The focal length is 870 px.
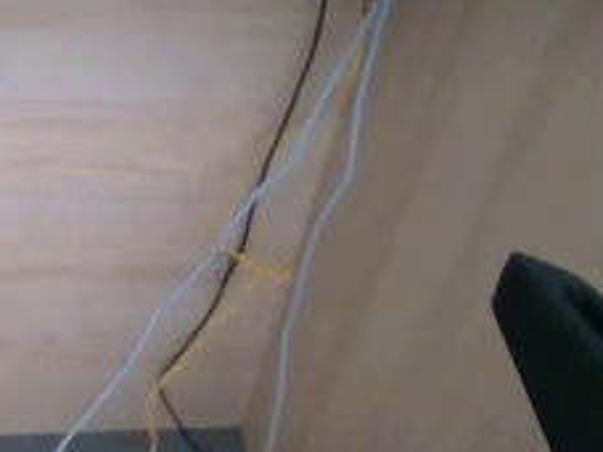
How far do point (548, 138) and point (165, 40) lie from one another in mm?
358

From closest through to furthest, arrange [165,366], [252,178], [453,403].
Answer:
[453,403] → [252,178] → [165,366]

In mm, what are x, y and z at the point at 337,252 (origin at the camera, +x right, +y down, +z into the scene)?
(31, 30, 909)

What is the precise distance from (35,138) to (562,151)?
0.479 meters

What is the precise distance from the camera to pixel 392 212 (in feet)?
2.626

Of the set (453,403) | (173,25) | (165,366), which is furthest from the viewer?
(165,366)

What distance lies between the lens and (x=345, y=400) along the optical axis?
34.92 inches

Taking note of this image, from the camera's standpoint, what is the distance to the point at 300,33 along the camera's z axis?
0.838 m

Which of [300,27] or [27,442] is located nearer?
[300,27]

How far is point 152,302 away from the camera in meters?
1.022

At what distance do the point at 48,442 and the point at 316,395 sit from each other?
15.67 inches

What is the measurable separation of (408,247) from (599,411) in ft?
2.185

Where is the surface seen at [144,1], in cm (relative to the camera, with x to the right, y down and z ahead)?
(-14.1, -19.7, 77.7)

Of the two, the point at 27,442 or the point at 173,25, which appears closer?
the point at 173,25

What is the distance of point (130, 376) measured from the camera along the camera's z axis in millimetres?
1096

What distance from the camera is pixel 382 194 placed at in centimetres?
82.2

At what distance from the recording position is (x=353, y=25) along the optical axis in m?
0.821

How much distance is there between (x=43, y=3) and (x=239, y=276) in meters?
0.397

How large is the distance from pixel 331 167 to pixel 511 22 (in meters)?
0.292

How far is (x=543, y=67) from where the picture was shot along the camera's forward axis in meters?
0.624

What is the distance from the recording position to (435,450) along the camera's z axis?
2.406 feet

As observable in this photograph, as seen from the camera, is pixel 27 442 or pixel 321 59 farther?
pixel 27 442

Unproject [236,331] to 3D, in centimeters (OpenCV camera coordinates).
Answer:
(-8.3, 13.4, 108.3)
